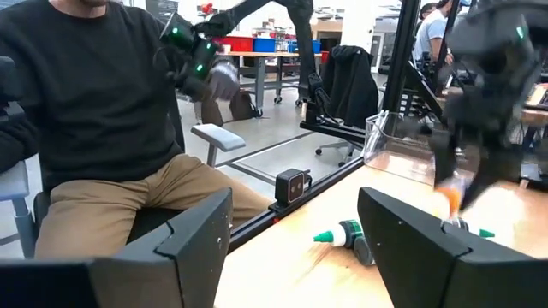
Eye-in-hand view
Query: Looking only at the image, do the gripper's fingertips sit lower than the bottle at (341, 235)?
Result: no
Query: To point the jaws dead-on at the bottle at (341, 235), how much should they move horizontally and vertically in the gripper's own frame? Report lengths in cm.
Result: 7.6 right, 16.6 down
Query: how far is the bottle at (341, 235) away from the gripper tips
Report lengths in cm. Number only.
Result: 26.8
